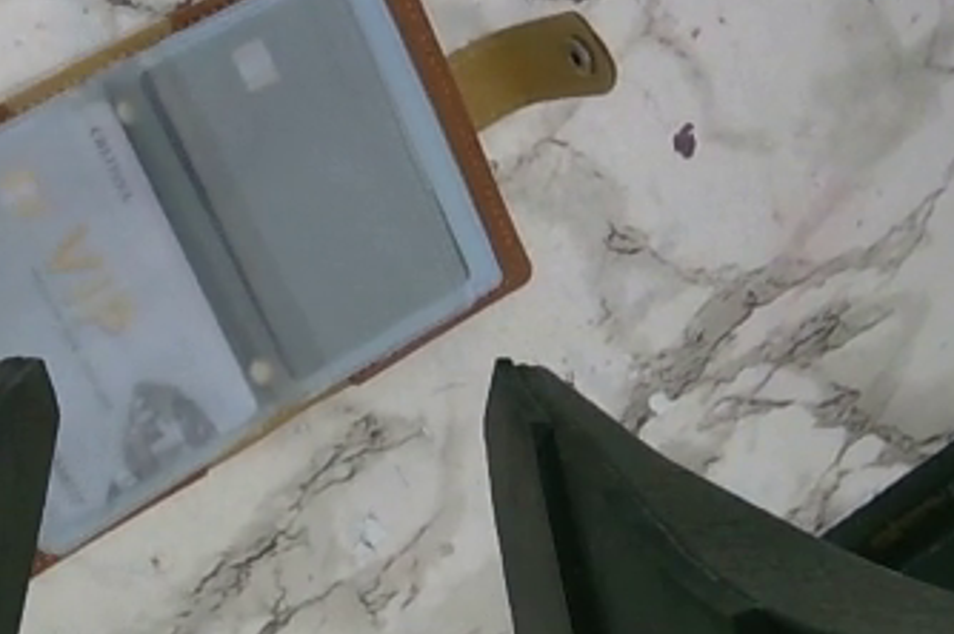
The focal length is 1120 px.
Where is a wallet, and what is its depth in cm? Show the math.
Position in the image: (235, 207)
Endpoints: (127, 39), (333, 388)
Apparent size = √((333 - 127)² + (388 - 39)²) = 405 px
True size ≈ 9.9 cm
Distance from the camera = focal length · true size / apparent size = 1120 · 9.9 / 405 = 27.4 cm
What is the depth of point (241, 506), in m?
0.291
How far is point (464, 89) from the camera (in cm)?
28.9
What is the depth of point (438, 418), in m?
0.305
